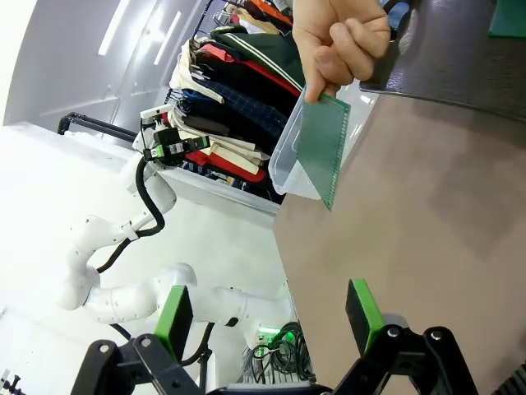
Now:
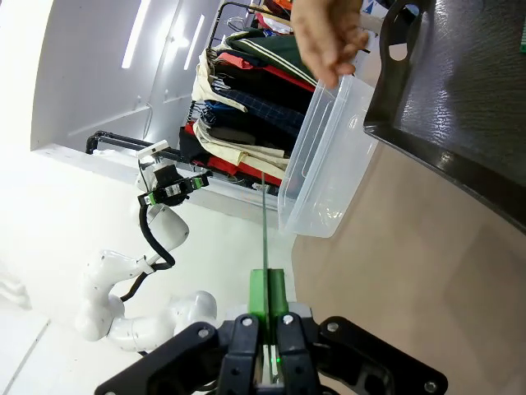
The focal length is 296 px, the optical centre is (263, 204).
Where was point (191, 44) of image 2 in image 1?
[165, 39]
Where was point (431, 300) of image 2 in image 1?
[430, 219]
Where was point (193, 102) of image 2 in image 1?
[170, 90]
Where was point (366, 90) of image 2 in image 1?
hidden
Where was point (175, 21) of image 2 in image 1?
[153, 14]
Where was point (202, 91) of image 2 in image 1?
[181, 80]
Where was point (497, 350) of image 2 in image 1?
[494, 236]
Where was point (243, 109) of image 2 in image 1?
[220, 100]
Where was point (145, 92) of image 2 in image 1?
[115, 82]
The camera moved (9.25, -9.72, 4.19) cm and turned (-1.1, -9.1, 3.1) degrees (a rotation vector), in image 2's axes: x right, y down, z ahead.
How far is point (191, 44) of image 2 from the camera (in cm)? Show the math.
In image 1: (165, 39)
Lens distortion: too large to triangulate
Estimated depth ~ 466.9 cm
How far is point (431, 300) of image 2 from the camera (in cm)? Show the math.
In image 1: (430, 219)
Lens distortion: too large to triangulate
Estimated depth ~ 25.5 cm
